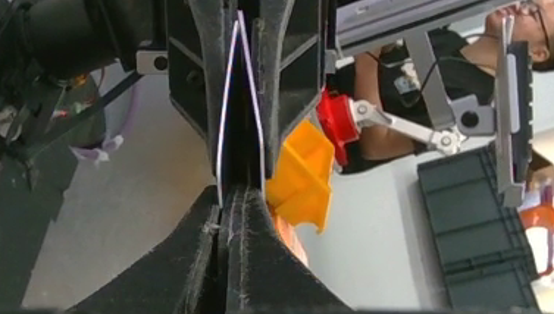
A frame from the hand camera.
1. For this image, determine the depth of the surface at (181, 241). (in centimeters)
~10.5 cm
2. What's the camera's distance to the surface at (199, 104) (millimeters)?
~223 mm
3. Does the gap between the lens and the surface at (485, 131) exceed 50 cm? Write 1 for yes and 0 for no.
1
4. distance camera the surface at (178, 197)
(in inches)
~25.8 in
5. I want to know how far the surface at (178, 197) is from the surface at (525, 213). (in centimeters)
~228.4 cm
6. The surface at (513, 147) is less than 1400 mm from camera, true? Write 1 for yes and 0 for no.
1
